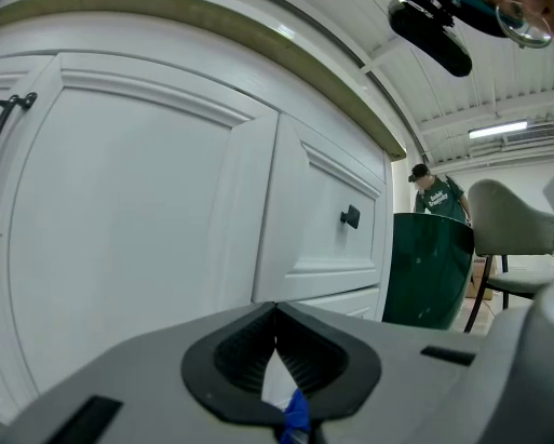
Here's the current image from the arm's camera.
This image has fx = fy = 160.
Depth order question: does the surface at (193, 237) come after the surface at (265, 233) going away from the camera?
A: Yes B: No
B
Depth order question: does the surface at (294, 277) come after the surface at (411, 288) going away from the camera?
A: No B: Yes
A
Depth order question: does the surface at (183, 197) come after the surface at (282, 85) going away from the camera?
A: No B: Yes
A
I want to know how far the surface at (270, 222) is from the camera.
A: 28.0 centimeters B: 16.6 centimeters C: 9.8 centimeters D: 5.8 centimeters
B
Please give distance of the surface at (411, 288) from the surface at (294, 277).
A: 163.6 centimeters B: 300.6 centimeters C: 89.1 centimeters D: 552.1 centimeters
C
